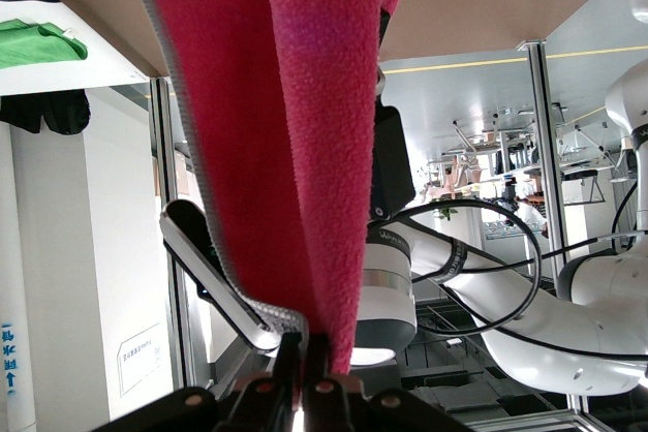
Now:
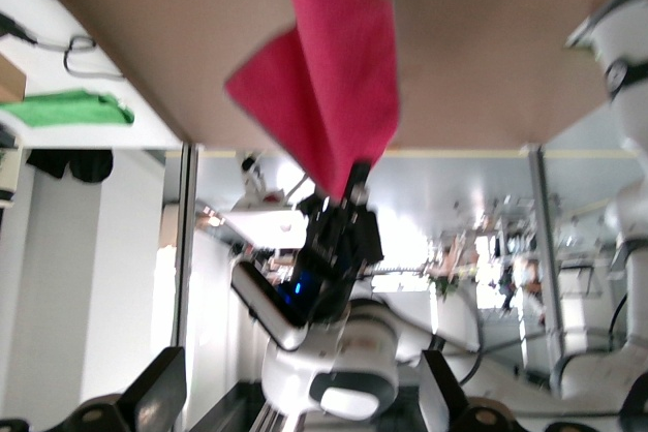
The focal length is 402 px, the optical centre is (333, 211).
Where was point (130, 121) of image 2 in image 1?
[83, 55]
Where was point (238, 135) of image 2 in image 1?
hidden
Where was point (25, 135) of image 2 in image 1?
out of view
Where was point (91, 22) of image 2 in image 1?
out of view
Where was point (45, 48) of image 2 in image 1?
out of view
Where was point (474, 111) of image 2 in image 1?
[464, 5]
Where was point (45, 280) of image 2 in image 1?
[45, 237]
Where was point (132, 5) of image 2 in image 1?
out of view
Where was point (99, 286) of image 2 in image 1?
[100, 238]
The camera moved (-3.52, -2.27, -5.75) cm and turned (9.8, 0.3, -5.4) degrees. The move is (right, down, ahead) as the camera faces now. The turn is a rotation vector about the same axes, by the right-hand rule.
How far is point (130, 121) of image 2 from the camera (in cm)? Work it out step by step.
In image 1: (83, 55)
Lens distortion: small
Without the rotation = (83, 55) rotated by (-9.8, -0.3, 5.4) degrees = (105, 108)
Parallax in x = 105 - 130 = -25 px
Pixels from centre = 105 - 333 = -228 px
Depth = (focal length * move right - pixels from centre * move ahead) / parallax = (402 * (-3.52) - (-228) * (-5.75)) / (-25) = (-1415.04 - 1311) / (-25) = -2726.04 / (-25) = 109.0 cm
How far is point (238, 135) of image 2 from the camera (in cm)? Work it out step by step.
In image 1: hidden, so can't triangulate
Estimated depth: about 123.4 cm
